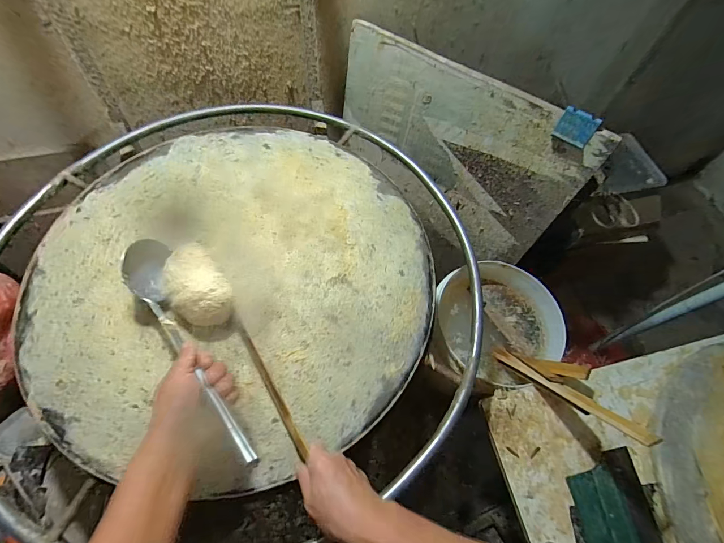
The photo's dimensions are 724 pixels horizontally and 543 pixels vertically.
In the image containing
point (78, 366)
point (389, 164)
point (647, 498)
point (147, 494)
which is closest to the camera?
point (147, 494)

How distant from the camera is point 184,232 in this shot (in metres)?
0.601

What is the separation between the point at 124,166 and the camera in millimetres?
661

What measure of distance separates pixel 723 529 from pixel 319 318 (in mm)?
761

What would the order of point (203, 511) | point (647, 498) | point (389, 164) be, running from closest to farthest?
point (647, 498), point (389, 164), point (203, 511)

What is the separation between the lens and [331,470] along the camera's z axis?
0.397 meters

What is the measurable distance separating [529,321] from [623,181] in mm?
735

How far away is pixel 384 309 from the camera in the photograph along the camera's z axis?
56.1 centimetres

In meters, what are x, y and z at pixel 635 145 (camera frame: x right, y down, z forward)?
(0.893, -0.411, 1.147)

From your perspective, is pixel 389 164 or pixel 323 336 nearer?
pixel 323 336

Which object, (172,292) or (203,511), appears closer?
(172,292)

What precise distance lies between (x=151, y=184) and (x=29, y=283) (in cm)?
24.2

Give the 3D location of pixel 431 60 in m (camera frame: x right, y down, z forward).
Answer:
(0.147, -0.448, 0.744)

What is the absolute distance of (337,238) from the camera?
24.09 inches

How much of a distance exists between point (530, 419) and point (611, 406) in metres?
0.171

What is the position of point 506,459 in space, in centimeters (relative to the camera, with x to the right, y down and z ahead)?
(26.2, 34.0, 63.7)

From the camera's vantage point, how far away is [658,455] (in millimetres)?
649

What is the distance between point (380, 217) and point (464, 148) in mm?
340

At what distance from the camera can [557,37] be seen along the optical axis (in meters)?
0.982

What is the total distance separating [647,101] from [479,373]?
1.187m

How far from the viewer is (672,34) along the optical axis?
1073 mm

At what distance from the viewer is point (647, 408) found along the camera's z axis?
0.694 meters

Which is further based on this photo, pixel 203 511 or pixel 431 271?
pixel 203 511
